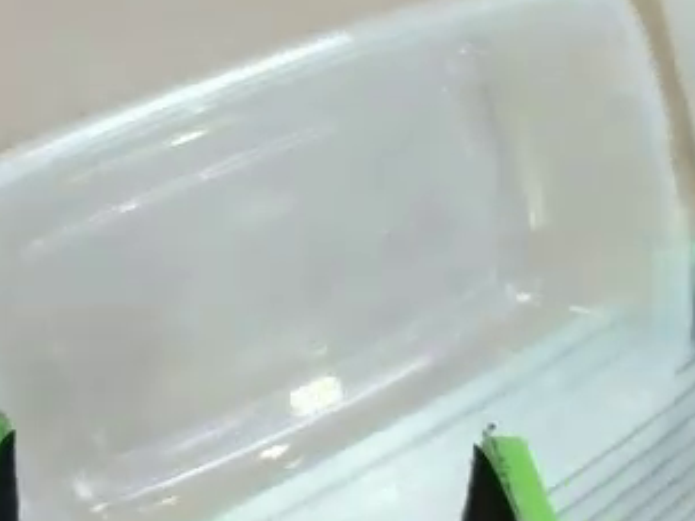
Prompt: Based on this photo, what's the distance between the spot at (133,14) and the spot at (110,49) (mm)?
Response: About 19 millimeters

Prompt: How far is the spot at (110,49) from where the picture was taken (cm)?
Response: About 35.4 centimeters

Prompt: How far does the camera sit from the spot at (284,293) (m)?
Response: About 0.409 meters

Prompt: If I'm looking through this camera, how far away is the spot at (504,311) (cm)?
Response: About 47.5 centimeters

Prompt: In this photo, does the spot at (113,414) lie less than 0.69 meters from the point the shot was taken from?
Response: Yes

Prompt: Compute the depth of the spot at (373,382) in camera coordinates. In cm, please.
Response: About 44.0 centimeters

